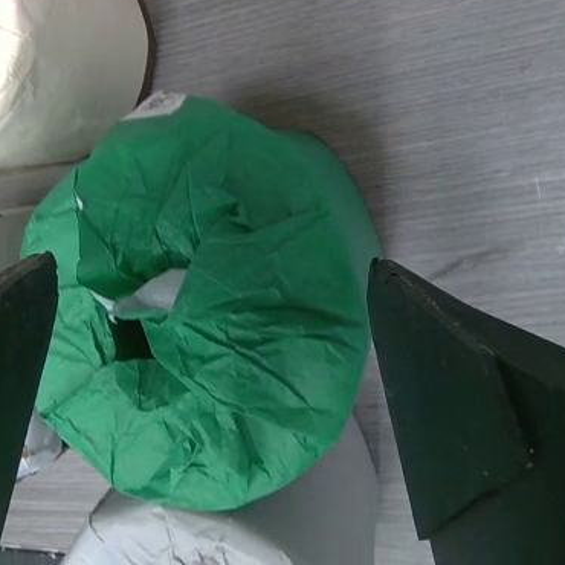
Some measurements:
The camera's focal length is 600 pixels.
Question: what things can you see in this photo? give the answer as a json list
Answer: ["green paper-wrapped roll", "white wrapped rolls", "wood-grain surface", "black gripper fingers"]

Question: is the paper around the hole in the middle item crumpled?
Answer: yes, the paper is crumpled and tucked in around the hole.

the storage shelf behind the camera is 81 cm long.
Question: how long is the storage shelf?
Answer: the storage shelf is 81 cm long.

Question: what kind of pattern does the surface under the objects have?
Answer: streaky grey wood grain

